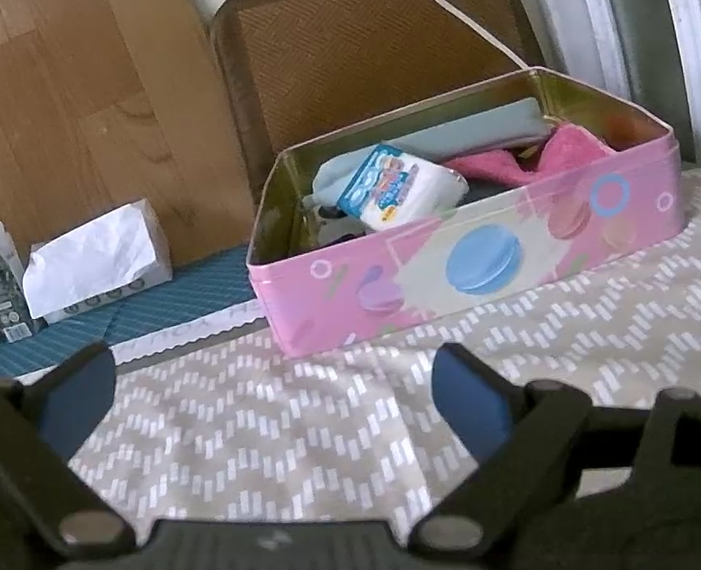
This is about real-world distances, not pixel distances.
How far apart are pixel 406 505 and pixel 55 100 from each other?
1.860ft

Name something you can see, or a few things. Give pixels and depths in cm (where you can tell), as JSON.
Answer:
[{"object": "pink cloth", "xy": [572, 152]}, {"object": "white tissue pack", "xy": [398, 188], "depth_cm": 41.3}]

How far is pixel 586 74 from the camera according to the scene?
0.689m

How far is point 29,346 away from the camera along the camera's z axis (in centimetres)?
54.9

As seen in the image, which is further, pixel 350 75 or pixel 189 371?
pixel 350 75

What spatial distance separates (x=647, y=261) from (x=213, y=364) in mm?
297

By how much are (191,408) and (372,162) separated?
22.4cm

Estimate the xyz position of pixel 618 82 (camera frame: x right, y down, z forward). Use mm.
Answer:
(334, -233, 662)

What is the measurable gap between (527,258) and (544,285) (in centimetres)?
2.4

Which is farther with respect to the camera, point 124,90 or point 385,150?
point 124,90

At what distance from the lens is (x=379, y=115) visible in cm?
64.7

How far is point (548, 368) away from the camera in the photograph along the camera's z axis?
29.7 centimetres

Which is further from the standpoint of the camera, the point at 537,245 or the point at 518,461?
the point at 537,245

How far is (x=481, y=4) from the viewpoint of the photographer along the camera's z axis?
620 millimetres

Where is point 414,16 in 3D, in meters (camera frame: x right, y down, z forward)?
(0.076, -0.288, 0.613)

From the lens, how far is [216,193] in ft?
2.211

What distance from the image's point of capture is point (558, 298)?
354 mm

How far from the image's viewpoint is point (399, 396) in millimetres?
322
